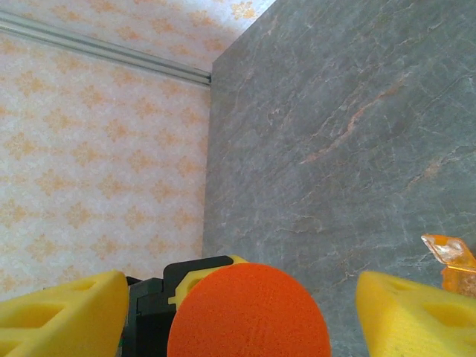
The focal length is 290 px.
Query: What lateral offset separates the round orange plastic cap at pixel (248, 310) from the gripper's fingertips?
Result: right: 0.2cm
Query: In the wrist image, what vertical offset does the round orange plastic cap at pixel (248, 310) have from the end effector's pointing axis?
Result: down: 0.8cm
